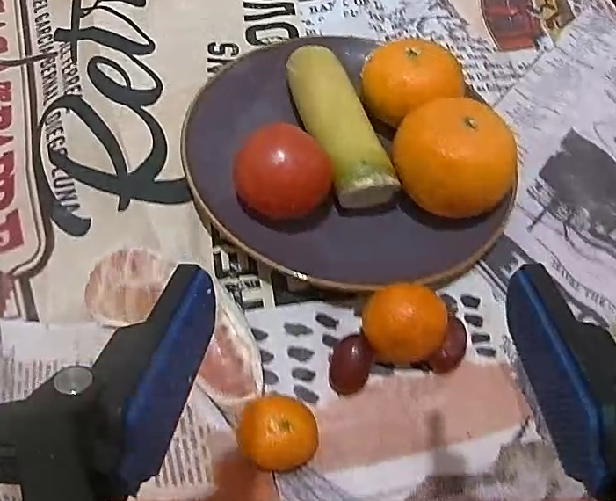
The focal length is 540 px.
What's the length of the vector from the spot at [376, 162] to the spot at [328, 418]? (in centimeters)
13.1 centimeters
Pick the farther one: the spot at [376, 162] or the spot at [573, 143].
the spot at [573, 143]
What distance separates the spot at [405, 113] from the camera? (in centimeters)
30.7 centimeters
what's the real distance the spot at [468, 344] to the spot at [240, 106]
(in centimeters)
19.1 centimeters
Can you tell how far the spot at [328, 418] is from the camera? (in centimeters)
23.9 centimeters
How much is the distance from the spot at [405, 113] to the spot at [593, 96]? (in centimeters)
16.5 centimeters
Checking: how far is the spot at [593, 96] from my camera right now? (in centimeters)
35.2 centimeters
